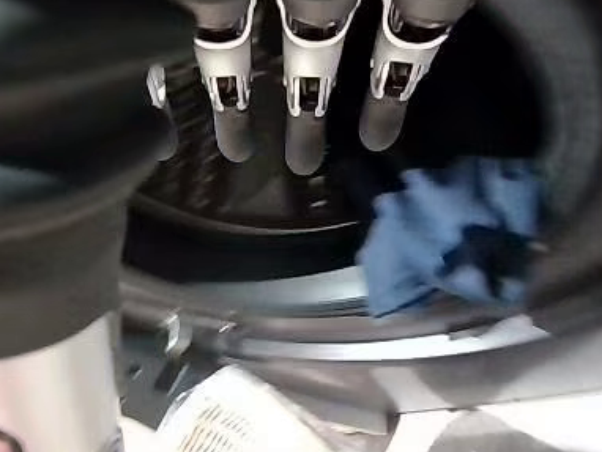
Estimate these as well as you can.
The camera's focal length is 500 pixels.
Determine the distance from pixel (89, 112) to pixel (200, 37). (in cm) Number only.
8.3
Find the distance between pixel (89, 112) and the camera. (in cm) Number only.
6.4
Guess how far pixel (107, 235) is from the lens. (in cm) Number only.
7.6
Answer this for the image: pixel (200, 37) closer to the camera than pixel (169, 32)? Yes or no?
No.
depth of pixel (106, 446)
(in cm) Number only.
11.0
